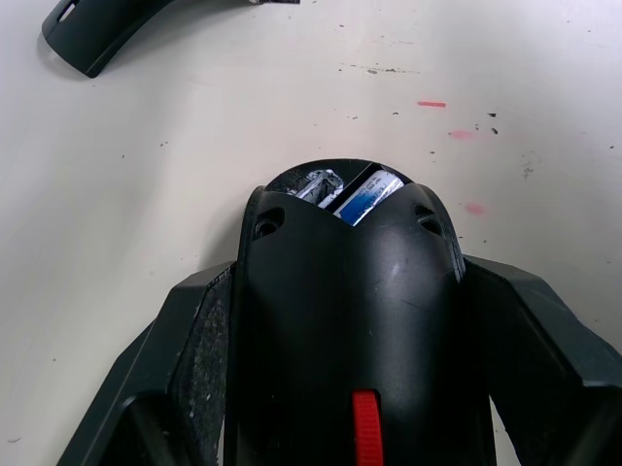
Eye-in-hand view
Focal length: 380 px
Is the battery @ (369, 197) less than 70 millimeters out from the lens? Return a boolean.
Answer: false
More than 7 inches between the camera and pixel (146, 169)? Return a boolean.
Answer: false
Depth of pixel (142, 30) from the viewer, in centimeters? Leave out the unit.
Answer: 18.0
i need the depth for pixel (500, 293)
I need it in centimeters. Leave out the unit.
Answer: 7.4
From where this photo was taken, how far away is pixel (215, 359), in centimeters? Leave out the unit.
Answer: 7.2
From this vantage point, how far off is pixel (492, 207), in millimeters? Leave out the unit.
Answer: 133
